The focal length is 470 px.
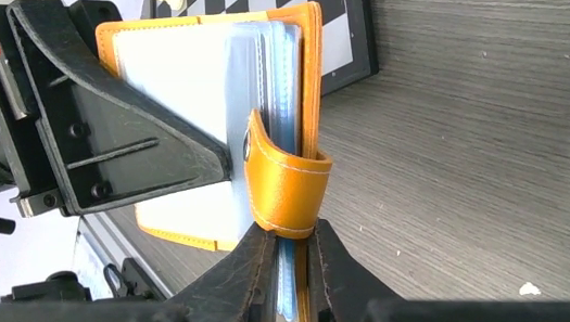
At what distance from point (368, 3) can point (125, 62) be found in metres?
0.18

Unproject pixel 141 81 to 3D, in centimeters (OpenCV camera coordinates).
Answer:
(-6.2, -3.4, 20.8)

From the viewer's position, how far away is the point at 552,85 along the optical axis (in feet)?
0.77

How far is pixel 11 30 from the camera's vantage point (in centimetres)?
21.4

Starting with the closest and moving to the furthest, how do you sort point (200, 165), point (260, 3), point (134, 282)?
point (200, 165) → point (260, 3) → point (134, 282)

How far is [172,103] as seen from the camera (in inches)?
7.94

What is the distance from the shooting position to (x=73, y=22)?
9.16 inches

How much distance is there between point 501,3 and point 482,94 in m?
0.05

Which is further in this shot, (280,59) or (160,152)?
(160,152)

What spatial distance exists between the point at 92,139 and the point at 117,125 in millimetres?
19

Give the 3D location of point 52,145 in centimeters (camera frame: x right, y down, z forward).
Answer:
(-10.5, -0.7, 21.6)

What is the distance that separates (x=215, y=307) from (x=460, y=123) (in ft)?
0.76

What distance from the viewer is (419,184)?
0.949ft

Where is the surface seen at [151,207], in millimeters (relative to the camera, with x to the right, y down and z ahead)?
(-64, 23, 229)

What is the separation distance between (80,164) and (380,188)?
184 millimetres

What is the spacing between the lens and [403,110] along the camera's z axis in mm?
304

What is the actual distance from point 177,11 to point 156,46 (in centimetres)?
34.6

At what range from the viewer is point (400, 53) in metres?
0.31

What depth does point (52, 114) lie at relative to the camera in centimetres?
21.5

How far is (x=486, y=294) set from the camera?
0.820ft

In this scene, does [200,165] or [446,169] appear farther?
[446,169]

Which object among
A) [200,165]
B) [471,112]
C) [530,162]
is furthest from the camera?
[471,112]

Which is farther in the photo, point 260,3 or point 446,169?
point 260,3
